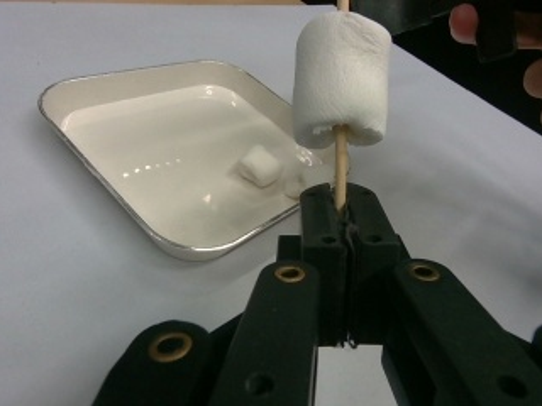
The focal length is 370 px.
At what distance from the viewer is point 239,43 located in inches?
14.93

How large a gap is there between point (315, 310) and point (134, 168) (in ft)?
0.60

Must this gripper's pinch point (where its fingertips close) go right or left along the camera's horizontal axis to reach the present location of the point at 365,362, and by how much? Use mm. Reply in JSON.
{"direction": "right", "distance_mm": 26}

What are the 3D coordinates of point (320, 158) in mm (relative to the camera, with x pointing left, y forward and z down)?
(-38, 272, -33)

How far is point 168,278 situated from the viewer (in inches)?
6.95

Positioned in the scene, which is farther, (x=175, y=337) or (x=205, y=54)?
(x=205, y=54)

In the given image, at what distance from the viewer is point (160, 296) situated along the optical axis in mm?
170

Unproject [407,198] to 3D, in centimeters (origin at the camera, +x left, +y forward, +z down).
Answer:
(-10.3, 27.0, -0.3)

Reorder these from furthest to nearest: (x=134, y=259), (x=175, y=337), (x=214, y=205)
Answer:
(x=214, y=205) > (x=134, y=259) > (x=175, y=337)

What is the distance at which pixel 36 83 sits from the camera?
0.25m

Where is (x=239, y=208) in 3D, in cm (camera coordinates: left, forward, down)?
(1.8, 21.7, 0.3)

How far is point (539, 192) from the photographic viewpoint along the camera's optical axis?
333 mm

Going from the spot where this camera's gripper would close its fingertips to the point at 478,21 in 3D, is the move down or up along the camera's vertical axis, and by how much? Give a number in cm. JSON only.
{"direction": "up", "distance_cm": 9.7}

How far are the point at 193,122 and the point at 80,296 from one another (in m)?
0.14

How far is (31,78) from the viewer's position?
9.94 inches

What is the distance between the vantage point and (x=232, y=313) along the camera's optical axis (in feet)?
0.56

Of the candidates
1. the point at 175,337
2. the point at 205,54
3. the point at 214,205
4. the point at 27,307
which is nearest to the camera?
the point at 175,337

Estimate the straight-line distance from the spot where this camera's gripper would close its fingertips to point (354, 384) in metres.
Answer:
0.09

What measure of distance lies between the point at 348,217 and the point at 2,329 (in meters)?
0.14

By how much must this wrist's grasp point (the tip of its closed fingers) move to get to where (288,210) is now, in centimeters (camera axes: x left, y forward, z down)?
(0.8, 9.4, -0.3)

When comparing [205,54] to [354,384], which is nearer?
[354,384]

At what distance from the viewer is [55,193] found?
7.65 inches

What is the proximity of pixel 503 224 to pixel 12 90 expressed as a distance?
1.181ft

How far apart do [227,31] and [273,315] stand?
1.268ft

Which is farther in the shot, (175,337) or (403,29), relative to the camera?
(403,29)

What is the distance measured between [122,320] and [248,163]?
0.356ft

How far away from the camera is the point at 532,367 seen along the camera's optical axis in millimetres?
48
